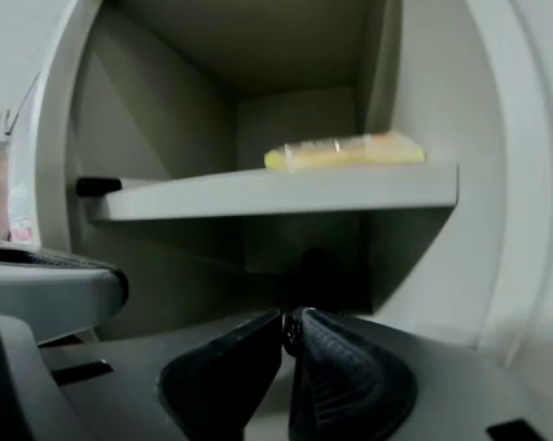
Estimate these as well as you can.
Looking at this photo, what's the depth of the surface at (172, 261)? Report lengths in inches.
=> 10.2
Does the shelf seen at (279, 194) lie farther from the camera than the surface at (304, 57)? True or false?
=> false
Depth to the surface at (180, 157), please. Report lengths in inches.
=> 11.3
Which one's further back, the surface at (236, 338) or the surface at (399, 86)?
=> surface at (399, 86)
